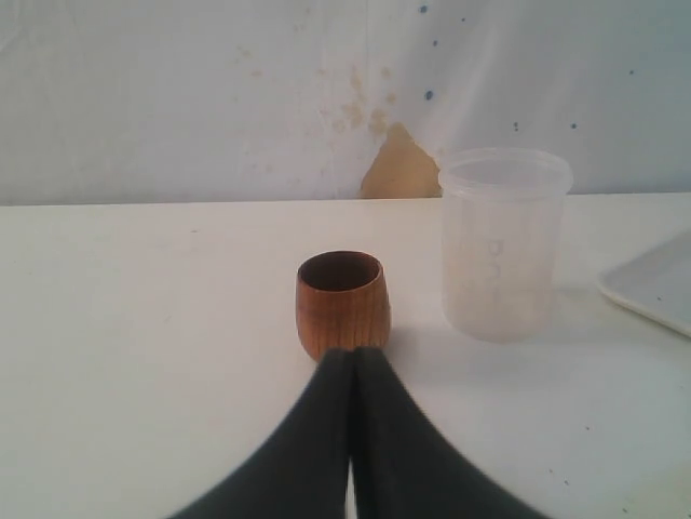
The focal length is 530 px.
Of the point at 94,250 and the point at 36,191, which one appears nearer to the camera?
the point at 94,250

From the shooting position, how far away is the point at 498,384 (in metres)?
0.396

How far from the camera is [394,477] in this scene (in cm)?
6.9

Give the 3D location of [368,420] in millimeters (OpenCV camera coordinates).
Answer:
(4, 30, 87)

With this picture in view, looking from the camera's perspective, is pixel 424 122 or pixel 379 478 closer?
pixel 379 478

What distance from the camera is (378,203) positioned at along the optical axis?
2.378 feet

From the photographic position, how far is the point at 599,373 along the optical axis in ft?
1.316

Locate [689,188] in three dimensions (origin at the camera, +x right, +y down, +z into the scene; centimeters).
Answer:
(47.4, -6.4, 73.7)

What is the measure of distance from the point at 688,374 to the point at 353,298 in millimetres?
255

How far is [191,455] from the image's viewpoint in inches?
13.86

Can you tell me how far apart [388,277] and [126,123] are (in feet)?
1.487

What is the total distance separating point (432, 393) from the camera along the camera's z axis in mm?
392

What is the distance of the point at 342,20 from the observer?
673 mm

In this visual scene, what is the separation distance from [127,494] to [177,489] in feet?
0.098

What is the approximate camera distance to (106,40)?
27.49 inches

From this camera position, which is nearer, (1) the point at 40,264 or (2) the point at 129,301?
(2) the point at 129,301

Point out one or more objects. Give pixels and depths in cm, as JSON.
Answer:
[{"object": "wooden cup", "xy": [342, 304], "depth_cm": 36.8}]

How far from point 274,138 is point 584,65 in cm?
41.5
